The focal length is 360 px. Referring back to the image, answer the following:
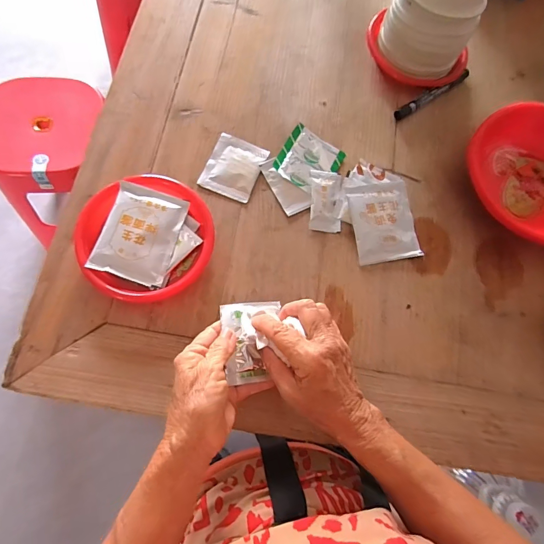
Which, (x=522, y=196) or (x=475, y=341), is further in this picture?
(x=522, y=196)

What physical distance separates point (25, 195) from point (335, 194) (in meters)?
0.83

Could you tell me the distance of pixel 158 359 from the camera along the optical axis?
1.264ft

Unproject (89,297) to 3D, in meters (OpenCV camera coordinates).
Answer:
(-0.196, 0.027, 0.389)

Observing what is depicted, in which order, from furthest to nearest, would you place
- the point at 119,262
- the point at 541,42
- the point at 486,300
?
the point at 541,42 → the point at 486,300 → the point at 119,262

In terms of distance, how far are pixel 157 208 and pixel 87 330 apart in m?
0.15

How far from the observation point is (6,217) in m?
1.23

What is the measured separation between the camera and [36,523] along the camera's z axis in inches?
41.33

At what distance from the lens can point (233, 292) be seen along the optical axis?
1.339 ft

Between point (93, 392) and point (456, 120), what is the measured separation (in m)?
0.54

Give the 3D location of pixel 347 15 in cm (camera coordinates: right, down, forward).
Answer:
(11.2, -38.1, 53.9)

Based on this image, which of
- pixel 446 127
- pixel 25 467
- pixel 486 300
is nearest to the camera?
pixel 486 300

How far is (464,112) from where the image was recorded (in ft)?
1.58

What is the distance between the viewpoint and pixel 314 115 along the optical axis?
0.48m

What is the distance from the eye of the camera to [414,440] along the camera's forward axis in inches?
14.89

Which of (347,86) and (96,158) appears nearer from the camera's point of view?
(96,158)

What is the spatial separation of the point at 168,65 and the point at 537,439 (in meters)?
0.63

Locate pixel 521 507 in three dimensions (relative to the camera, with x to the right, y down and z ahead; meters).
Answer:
(0.477, 0.451, 0.693)

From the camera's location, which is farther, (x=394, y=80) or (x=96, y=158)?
(x=394, y=80)

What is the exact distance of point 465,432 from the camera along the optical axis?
1.256 feet

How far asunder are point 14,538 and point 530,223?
1.45 m

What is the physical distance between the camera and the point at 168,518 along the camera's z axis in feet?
0.89

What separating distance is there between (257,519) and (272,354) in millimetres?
142
